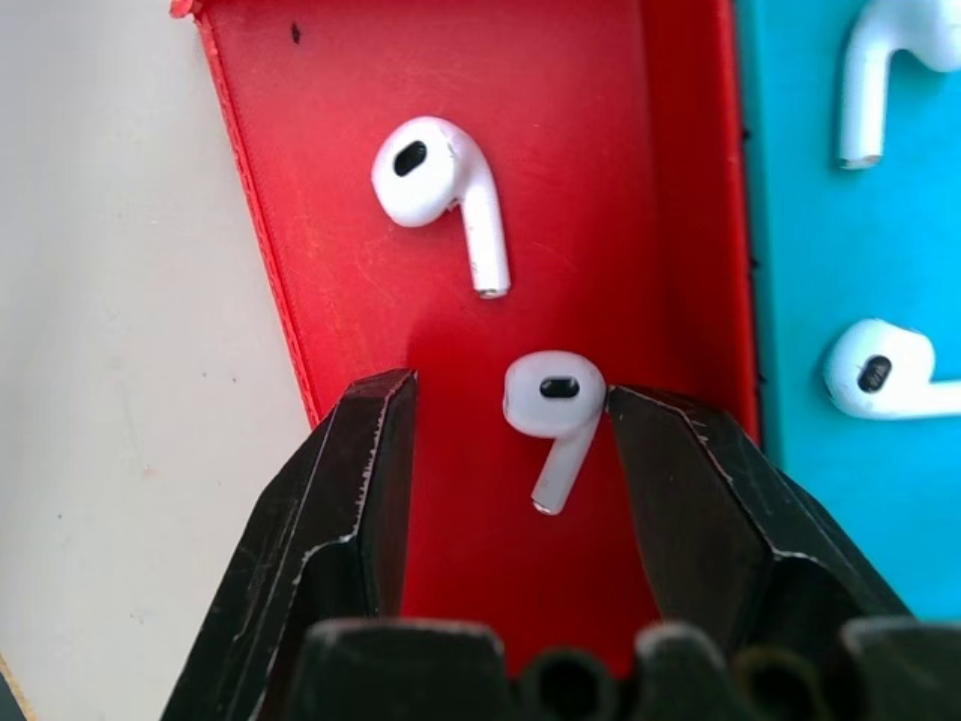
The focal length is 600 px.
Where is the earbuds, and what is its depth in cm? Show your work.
Location: (554, 419)
Edge pixels: (554, 350), (554, 514)
Size in the image = 514 − 350 = 164 px
Physical size ≈ 2.9 cm
Depth = focal length × physical size / size in the image = 600 × 2.9 / 164 = 10.6 cm
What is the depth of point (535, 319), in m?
0.103
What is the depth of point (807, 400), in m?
0.089
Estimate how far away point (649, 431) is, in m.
0.088
